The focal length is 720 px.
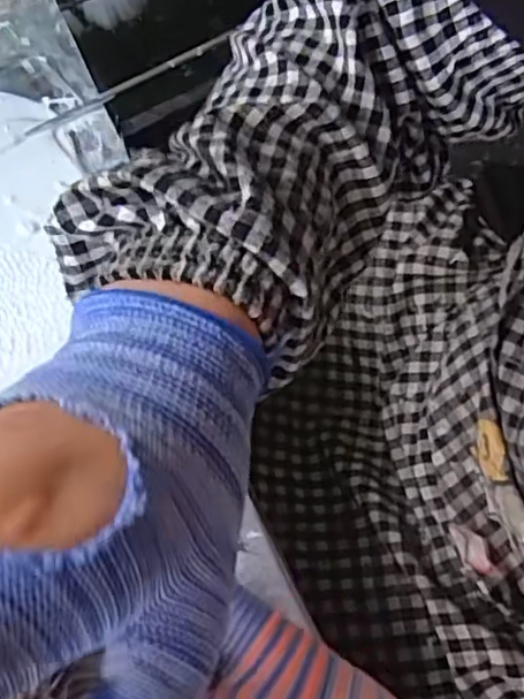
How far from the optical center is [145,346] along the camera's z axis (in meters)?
0.19

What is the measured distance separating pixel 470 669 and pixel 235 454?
35.4 centimetres

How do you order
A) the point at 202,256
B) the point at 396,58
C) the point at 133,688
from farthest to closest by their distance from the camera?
the point at 396,58 → the point at 202,256 → the point at 133,688

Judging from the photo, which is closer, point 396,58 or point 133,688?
point 133,688

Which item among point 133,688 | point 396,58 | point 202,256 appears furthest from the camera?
point 396,58

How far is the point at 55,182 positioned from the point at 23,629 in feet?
1.29

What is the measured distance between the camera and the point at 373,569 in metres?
0.53

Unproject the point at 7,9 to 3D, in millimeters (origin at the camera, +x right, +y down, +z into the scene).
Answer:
(-189, -253, 507)

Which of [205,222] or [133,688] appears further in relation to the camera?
[205,222]

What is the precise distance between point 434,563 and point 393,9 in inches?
14.14

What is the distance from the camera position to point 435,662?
48.9cm

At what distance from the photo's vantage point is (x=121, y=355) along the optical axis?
0.19m

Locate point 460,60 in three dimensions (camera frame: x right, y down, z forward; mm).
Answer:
(82, -121, 291)

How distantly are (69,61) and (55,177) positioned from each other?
0.09 m

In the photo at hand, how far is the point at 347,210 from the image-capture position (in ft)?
0.97

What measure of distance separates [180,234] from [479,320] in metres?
0.33

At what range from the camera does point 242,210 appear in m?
0.22

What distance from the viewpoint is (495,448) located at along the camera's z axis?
0.46 metres

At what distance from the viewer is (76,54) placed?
1.636 ft

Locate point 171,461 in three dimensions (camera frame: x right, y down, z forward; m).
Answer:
(-0.021, 0.025, 0.165)

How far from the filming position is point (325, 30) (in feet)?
0.96

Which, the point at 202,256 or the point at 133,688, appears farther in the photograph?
the point at 202,256

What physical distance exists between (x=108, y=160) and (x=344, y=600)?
0.35m
